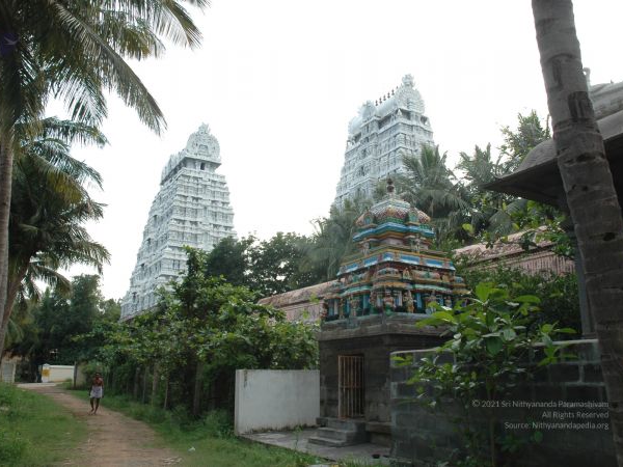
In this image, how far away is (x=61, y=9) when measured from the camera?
858 cm

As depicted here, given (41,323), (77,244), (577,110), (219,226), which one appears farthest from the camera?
(219,226)

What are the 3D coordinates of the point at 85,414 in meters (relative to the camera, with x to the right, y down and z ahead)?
(-7.04, 5.65, 17.29)

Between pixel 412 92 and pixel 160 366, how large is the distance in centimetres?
3906

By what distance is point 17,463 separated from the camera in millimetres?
7700

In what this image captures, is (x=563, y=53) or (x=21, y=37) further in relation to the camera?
(x=21, y=37)

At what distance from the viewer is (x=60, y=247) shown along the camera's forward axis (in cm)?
1848

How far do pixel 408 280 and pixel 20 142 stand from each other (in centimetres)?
759

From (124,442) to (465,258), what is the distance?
828cm

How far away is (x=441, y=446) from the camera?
6.17 m

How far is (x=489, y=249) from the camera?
1326 cm

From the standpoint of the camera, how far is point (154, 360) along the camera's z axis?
54.8 ft

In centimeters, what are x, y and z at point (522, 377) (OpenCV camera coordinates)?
(205, 140, 543)

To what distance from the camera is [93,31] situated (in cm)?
892

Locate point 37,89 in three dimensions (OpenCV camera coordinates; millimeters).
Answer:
(-4757, -2500, 9631)

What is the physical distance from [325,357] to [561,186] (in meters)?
5.45

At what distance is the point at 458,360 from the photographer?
5711 mm

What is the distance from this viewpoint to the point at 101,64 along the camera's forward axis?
8.91 m

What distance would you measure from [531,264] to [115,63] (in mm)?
8844

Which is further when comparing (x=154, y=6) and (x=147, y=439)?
(x=147, y=439)

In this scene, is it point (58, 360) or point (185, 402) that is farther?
point (58, 360)

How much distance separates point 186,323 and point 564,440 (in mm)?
9980

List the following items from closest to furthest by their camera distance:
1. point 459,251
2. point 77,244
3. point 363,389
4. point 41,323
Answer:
point 363,389
point 459,251
point 77,244
point 41,323
